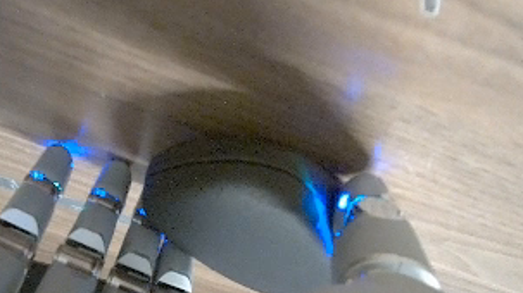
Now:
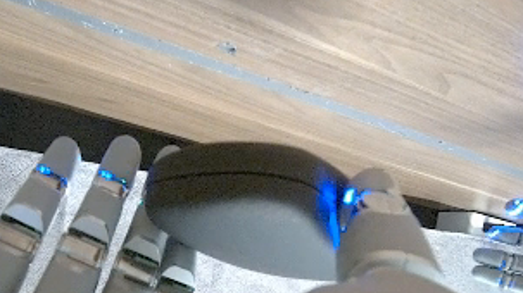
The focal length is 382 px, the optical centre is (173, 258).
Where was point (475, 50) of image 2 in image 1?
out of view
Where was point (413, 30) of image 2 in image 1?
[508, 235]
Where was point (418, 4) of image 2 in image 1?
[520, 207]
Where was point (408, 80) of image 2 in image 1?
[494, 284]
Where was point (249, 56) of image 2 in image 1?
hidden
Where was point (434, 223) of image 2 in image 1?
out of view
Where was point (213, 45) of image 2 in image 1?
hidden
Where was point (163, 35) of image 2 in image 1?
hidden
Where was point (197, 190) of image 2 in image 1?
moved
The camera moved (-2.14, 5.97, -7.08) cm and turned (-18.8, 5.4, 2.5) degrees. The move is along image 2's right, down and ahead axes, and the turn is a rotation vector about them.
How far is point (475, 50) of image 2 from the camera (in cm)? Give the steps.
In image 1: out of view, so can't triangulate
Estimated depth: about 24.0 cm
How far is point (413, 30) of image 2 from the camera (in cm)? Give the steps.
In image 1: (508, 235)
Lens distortion: small, but non-square pixels can throw off triangulation
Estimated depth: about 23.0 cm
